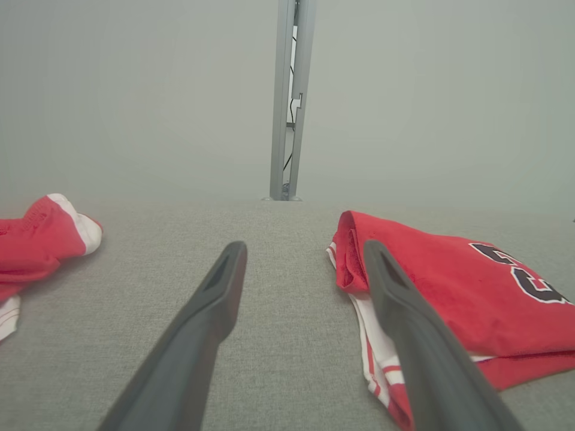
Estimate the real-world distance between the folded garment at column 465, row 299 and the point at column 82, row 15. Answer: 783 mm
Depth ordering question: the folded garment at column 465, row 299 in front of the point at column 276, row 219 relative to the camera? Answer: Yes
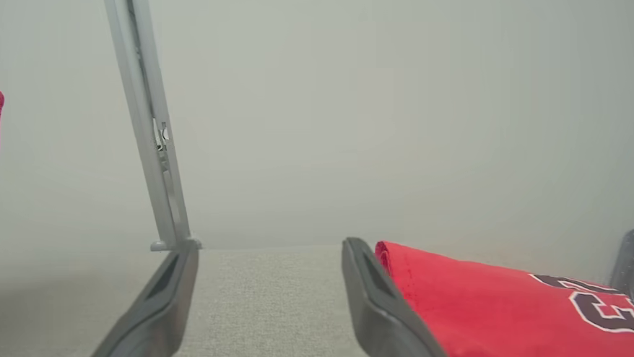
Estimate the real-world distance between the point at column 99, row 88 and the jersey at column 510, row 319. Answer: 733 mm
Depth ordering question: the point at column 99, row 88 in front of the jersey at column 510, row 319 relative to the camera? Answer: No
